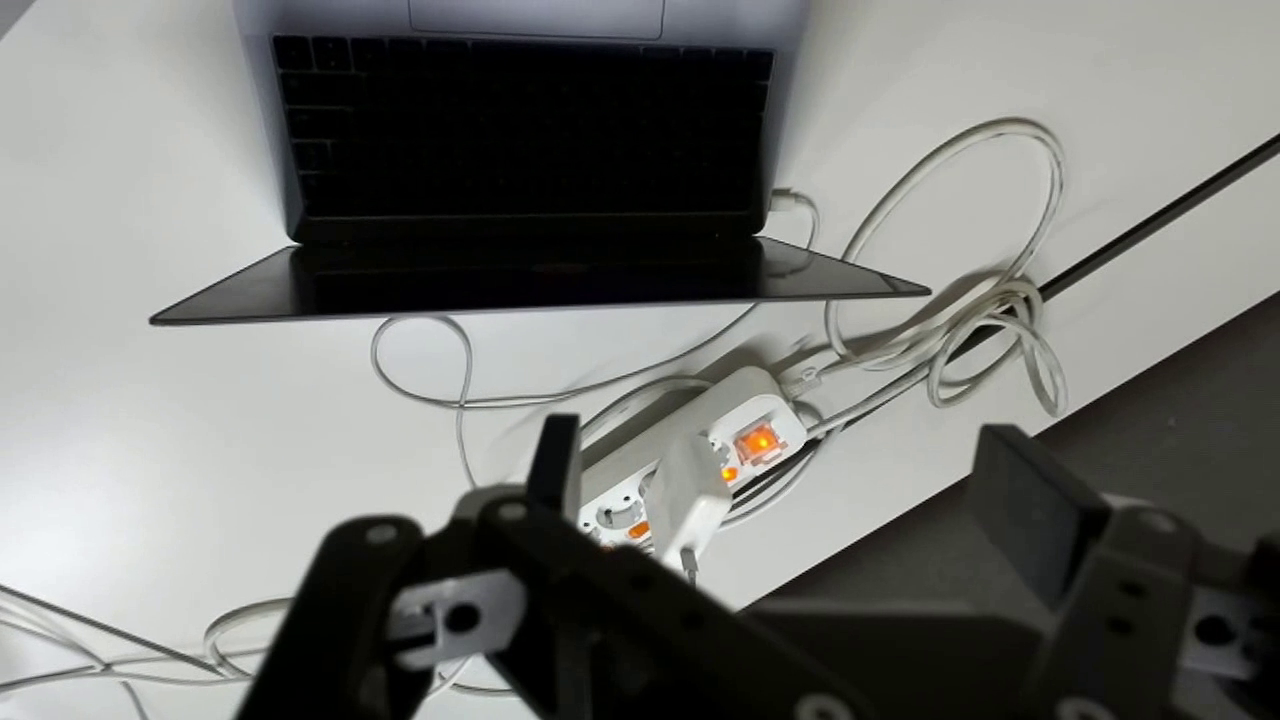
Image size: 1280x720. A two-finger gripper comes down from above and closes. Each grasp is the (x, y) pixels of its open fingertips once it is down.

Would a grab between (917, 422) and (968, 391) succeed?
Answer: No

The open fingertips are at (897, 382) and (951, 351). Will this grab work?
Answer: Yes

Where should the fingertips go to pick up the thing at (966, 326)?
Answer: [[898, 347], [986, 329]]

